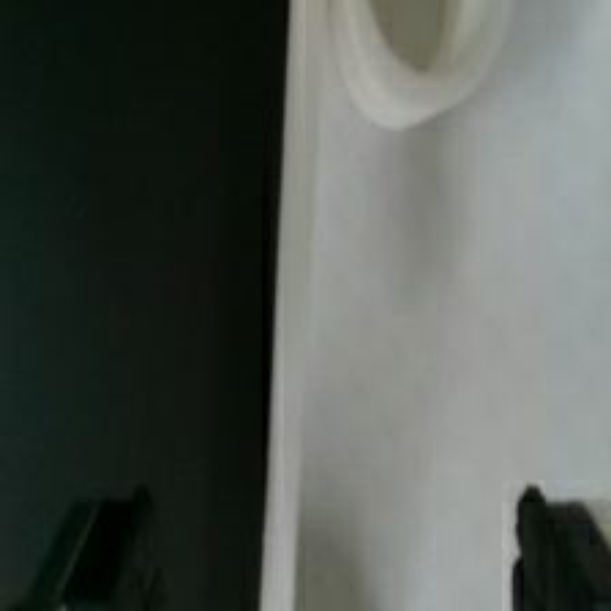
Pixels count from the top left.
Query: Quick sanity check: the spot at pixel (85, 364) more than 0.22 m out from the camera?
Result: No.
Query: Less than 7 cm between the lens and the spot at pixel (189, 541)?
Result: No.
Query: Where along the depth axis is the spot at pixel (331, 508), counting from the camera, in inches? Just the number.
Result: 4.5
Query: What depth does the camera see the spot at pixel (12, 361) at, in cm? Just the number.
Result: 11.2
